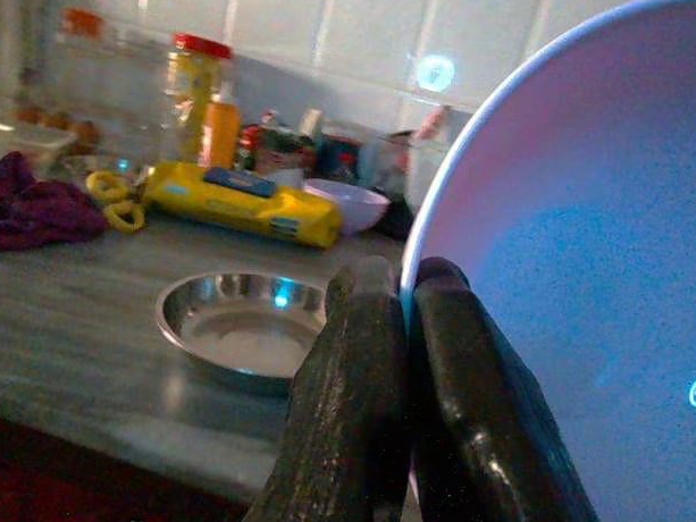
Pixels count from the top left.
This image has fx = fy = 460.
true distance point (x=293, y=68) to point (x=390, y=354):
894 mm
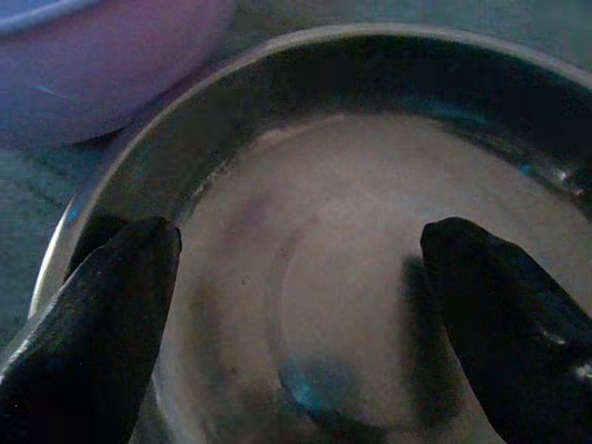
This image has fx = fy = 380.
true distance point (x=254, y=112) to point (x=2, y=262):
86 mm
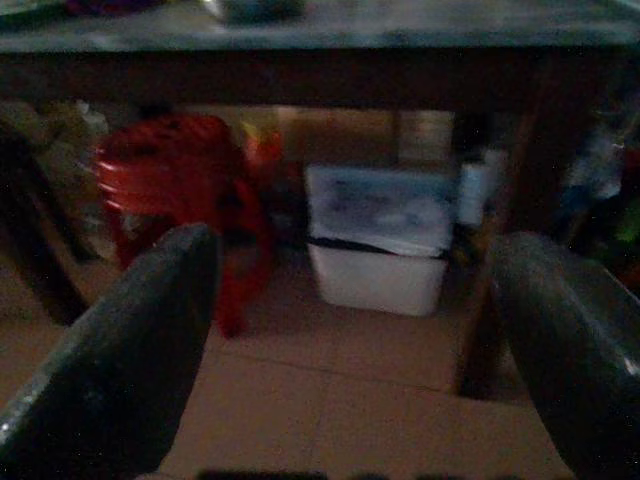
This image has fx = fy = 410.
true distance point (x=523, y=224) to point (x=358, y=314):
567 mm
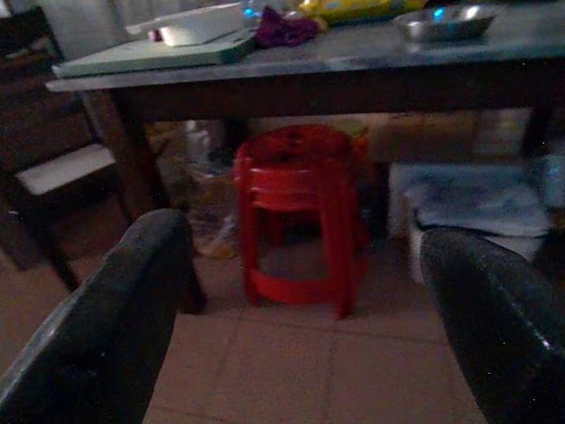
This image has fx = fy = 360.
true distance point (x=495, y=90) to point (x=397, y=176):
593 mm
